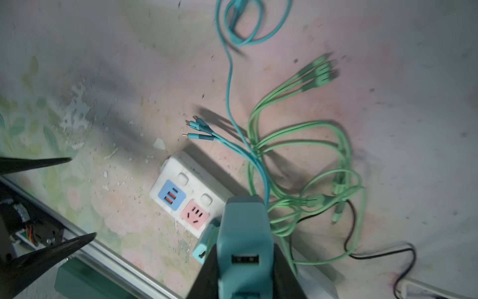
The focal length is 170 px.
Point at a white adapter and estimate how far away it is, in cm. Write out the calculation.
Location: (186, 191)
Opposite edges: (171, 215), (208, 172)
Apparent size = sqrt((208 - 171)**2 + (215 - 172)**2) = 57 px
Actual size ~ 8.2 cm
Distance from the camera = focal length * actual size / apparent size = 170 * 8.2 / 57 = 24.5 cm
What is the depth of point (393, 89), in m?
0.19
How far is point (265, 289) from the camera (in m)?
0.08
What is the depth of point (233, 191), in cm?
25.6
